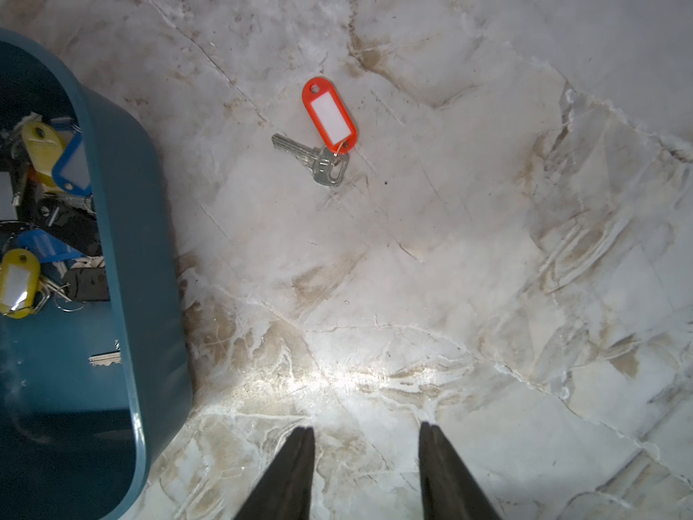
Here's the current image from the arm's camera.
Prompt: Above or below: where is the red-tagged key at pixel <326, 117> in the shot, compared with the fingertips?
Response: above

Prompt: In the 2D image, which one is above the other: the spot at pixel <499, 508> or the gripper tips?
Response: the gripper tips

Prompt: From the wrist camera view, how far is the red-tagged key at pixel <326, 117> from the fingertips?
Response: 18.0 centimetres

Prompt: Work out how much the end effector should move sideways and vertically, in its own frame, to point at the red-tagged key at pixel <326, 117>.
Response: 2.9 centimetres to the left, 8.2 centimetres up

